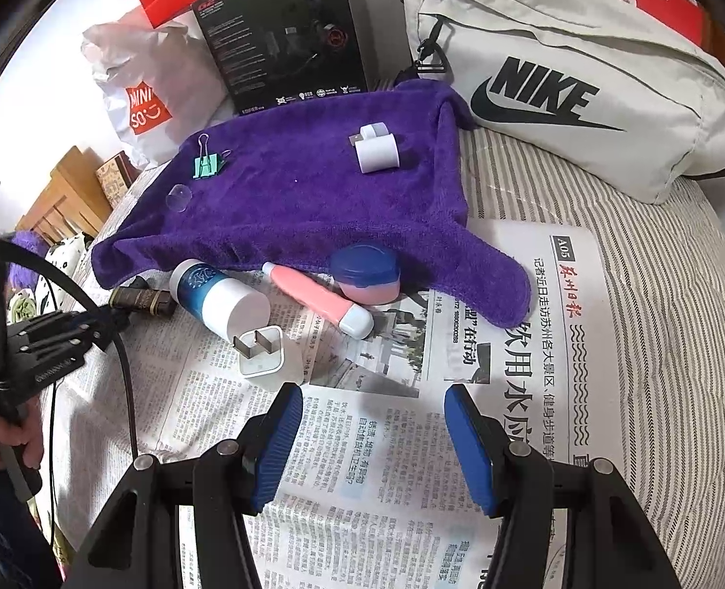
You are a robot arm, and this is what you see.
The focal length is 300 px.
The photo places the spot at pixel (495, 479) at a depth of 6.0 cm.
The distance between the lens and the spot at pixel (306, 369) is 16.3 cm.
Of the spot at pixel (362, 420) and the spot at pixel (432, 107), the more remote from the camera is the spot at pixel (432, 107).
